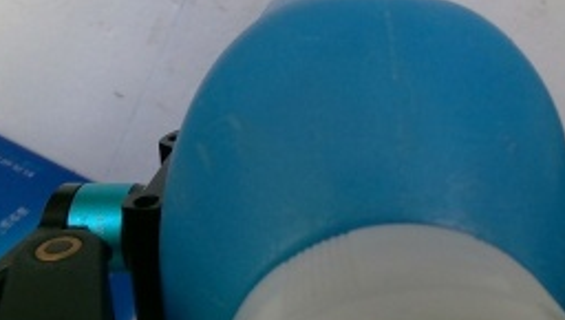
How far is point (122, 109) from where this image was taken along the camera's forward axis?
0.293 metres

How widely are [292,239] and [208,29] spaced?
0.738 ft

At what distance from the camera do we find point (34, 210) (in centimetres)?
25.2

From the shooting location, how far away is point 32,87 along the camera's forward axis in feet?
0.951

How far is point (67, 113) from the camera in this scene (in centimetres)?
29.4

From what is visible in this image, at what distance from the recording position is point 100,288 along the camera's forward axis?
0.074 metres

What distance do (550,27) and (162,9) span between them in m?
0.226

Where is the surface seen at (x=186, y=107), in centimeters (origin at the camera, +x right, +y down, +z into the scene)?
(-5.8, -3.2, 29.2)

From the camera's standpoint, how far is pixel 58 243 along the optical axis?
0.086m

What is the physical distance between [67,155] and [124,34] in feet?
0.281

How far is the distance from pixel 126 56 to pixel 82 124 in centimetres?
5.2

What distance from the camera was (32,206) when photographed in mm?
254

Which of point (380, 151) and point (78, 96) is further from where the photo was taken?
point (78, 96)

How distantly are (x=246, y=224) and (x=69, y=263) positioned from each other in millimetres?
30

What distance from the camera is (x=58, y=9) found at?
0.903ft

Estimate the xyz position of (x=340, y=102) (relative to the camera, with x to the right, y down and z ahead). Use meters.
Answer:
(0.010, -0.010, 0.080)

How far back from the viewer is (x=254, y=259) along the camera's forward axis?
0.077m

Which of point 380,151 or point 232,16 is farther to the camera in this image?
point 232,16

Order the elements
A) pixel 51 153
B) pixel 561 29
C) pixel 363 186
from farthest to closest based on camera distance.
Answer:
pixel 51 153, pixel 561 29, pixel 363 186

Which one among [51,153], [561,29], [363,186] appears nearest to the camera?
[363,186]

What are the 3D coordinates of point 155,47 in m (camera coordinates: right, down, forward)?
(-0.074, -0.066, 0.281)

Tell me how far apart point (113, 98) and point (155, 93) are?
0.026 meters
